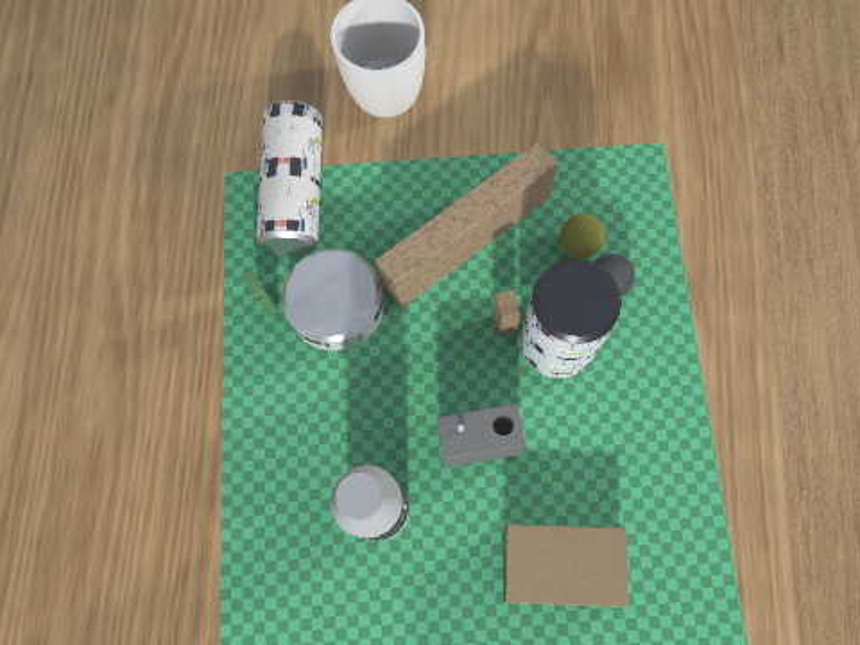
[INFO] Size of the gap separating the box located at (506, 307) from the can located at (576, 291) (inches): 0.2
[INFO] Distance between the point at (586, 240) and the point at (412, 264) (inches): 6.1
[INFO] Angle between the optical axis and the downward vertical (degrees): 17
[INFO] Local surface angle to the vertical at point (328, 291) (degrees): 90
